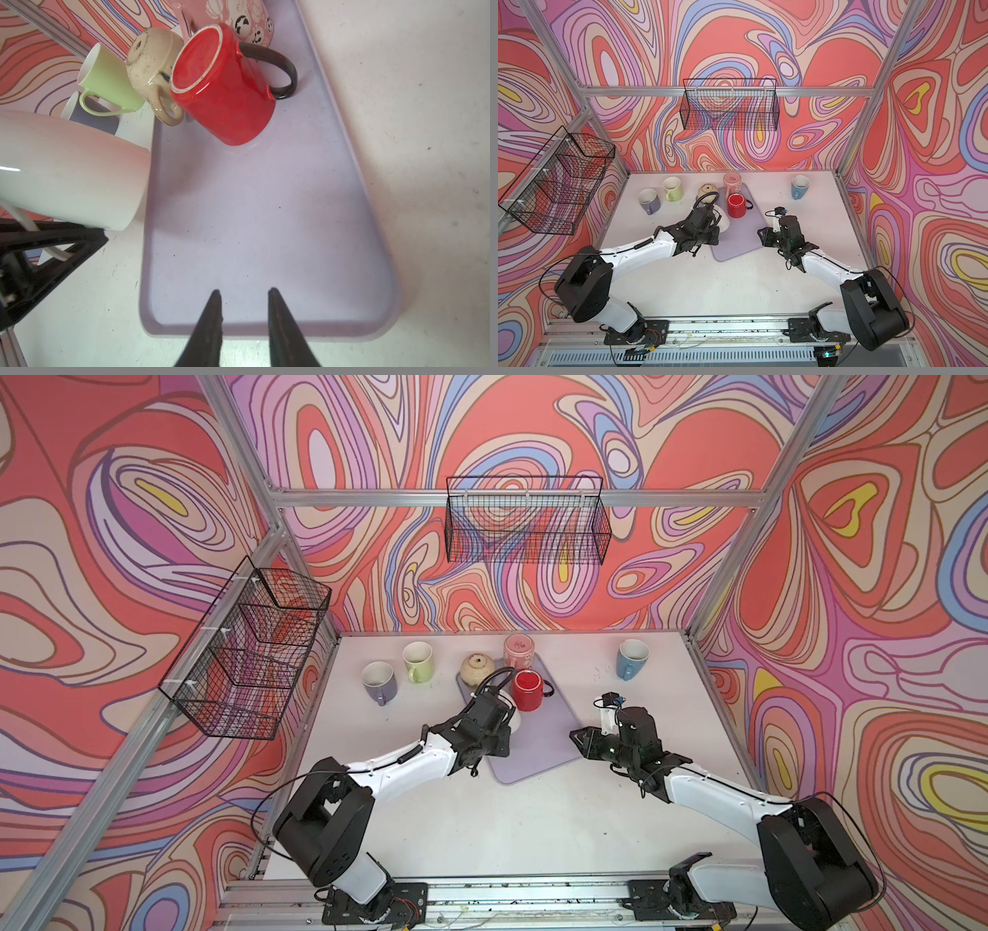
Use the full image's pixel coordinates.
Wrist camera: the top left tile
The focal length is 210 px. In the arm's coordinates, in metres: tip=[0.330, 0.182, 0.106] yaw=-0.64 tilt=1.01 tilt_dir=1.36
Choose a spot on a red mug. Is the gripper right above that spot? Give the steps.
Red mug: pixel (229, 105)
Spot straight below the gripper: (301, 290)
Offset right in the picture ≈ -0.031 m
Offset up in the picture ≈ 0.149 m
Picture right, in the arm's axes = (cos(yaw), sin(yaw)) = (cos(-0.64), sin(-0.64)) = (0.802, -0.597)
Picture up, in the arm's axes = (-sin(yaw), cos(yaw)) = (0.597, 0.802)
Move = offset right · picture right + offset up · picture up = -0.031 · (0.802, -0.597) + 0.149 · (0.597, 0.802) = (0.064, 0.138) m
Target = tip + move = (0.330, 0.182) + (0.064, 0.138) = (0.394, 0.320) m
Length of the move = √(0.064² + 0.138²) = 0.152 m
Lined up (within 0.02 m)? 0.152 ≥ 0.02, so no
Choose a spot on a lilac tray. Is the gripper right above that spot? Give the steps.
Lilac tray: pixel (261, 222)
Spot straight below the gripper: (301, 290)
Offset right in the picture ≈ -0.032 m
Offset up in the picture ≈ 0.055 m
Picture right, in the arm's axes = (cos(yaw), sin(yaw)) = (cos(-0.64), sin(-0.64)) = (0.802, -0.597)
Picture up, in the arm's axes = (-sin(yaw), cos(yaw)) = (0.597, 0.802)
Move = offset right · picture right + offset up · picture up = -0.032 · (0.802, -0.597) + 0.055 · (0.597, 0.802) = (0.007, 0.063) m
Target = tip + move = (0.330, 0.182) + (0.007, 0.063) = (0.337, 0.245) m
Length of the move = √(0.007² + 0.063²) = 0.063 m
Lined up (within 0.02 m)? 0.063 ≥ 0.02, so no
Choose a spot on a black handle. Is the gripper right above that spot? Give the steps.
Black handle: pixel (284, 65)
Spot straight below the gripper: (301, 290)
Offset right in the picture ≈ 0.022 m (measured in the arm's xy plane; from this camera angle, the point appears left of the landing spot)
Offset up in the picture ≈ 0.173 m
Picture right, in the arm's axes = (cos(yaw), sin(yaw)) = (cos(-0.64), sin(-0.64)) = (0.802, -0.597)
Picture up, in the arm's axes = (-sin(yaw), cos(yaw)) = (0.597, 0.802)
Move = offset right · picture right + offset up · picture up = 0.022 · (0.802, -0.597) + 0.173 · (0.597, 0.802) = (0.121, 0.126) m
Target = tip + move = (0.330, 0.182) + (0.121, 0.126) = (0.451, 0.308) m
Length of the move = √(0.121² + 0.126²) = 0.175 m
Lined up (within 0.02 m)? 0.175 ≥ 0.02, so no
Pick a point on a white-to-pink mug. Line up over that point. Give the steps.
White-to-pink mug: pixel (53, 168)
Spot straight below the gripper: (301, 290)
Offset right in the picture ≈ -0.137 m
Offset up in the picture ≈ 0.082 m
Picture right, in the arm's axes = (cos(yaw), sin(yaw)) = (cos(-0.64), sin(-0.64)) = (0.802, -0.597)
Picture up, in the arm's axes = (-sin(yaw), cos(yaw)) = (0.597, 0.802)
Move = offset right · picture right + offset up · picture up = -0.137 · (0.802, -0.597) + 0.082 · (0.597, 0.802) = (-0.061, 0.148) m
Target = tip + move = (0.330, 0.182) + (-0.061, 0.148) = (0.269, 0.330) m
Length of the move = √((-0.061)² + 0.148²) = 0.160 m
Lined up before the move (within 0.02 m)? 0.160 ≥ 0.02, so no
